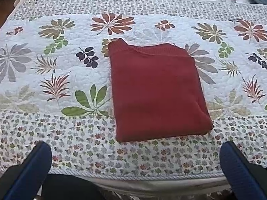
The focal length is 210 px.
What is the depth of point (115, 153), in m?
0.45
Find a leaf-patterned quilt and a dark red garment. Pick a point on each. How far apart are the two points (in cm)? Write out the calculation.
Leaf-patterned quilt: pixel (33, 136), depth ≈ 44.7 cm
Dark red garment: pixel (157, 90), depth ≈ 55.5 cm
Difference across the image ≈ 32.2 cm
Depth difference = 55.5 - 44.7 = 10.8 cm
Total distance = √(difference across the image² + depth difference²) = √(32.2² + 10.8²) = 34.0 cm
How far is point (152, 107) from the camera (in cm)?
52.2
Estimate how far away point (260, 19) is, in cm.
84.3
